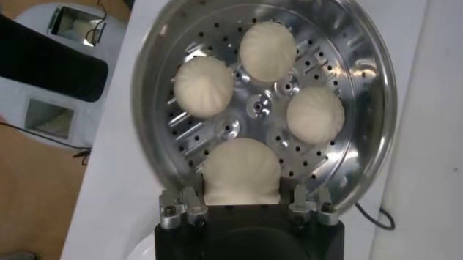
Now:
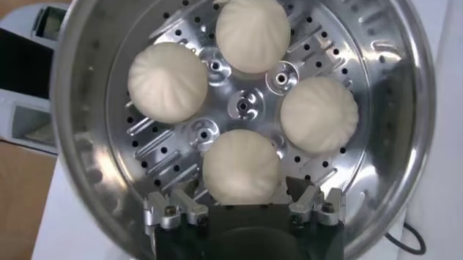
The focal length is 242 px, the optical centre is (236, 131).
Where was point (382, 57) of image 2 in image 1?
[363, 73]
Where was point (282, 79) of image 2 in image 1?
[288, 87]
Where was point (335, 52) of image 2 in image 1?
[329, 68]
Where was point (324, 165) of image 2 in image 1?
[318, 154]
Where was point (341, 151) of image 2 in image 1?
[331, 143]
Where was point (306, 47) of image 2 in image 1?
[307, 63]
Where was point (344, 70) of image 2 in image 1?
[335, 82]
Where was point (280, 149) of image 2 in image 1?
[284, 140]
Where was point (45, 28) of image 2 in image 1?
[60, 26]
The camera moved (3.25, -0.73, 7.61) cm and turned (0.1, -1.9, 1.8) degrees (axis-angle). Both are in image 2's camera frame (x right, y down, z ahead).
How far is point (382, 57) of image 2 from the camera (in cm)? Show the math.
Match in image 1: (363, 73)
Lens distortion: small
With the camera's turn undone = (363, 73) rotated by (-0.1, 1.9, -1.8) degrees = (371, 68)
Parallax in x = 371 - 382 = -11 px
Pixels from centre = 371 - 236 = 135 px
Depth = (focal length × move right - pixels from centre × move ahead) / parallax = (242 × 3.25 - 135 × 7.61) / (-11) = (786.5 - 1027.35) / (-11) = -240.85 / (-11) = 21.9 cm
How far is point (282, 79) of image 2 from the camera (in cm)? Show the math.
Match in image 1: (288, 87)
Lens distortion: small
With the camera's turn undone = (288, 87) rotated by (-0.1, 1.9, -1.8) degrees = (295, 85)
Parallax in x = 295 - 282 = 13 px
Pixels from centre = 295 - 236 = 59 px
Depth = (focal length × move right - pixels from centre × move ahead) / parallax = (242 × 3.25 - 59 × 7.61) / 13 = (786.5 - 448.99) / 13 = 337.51 / 13 = 26.0 cm
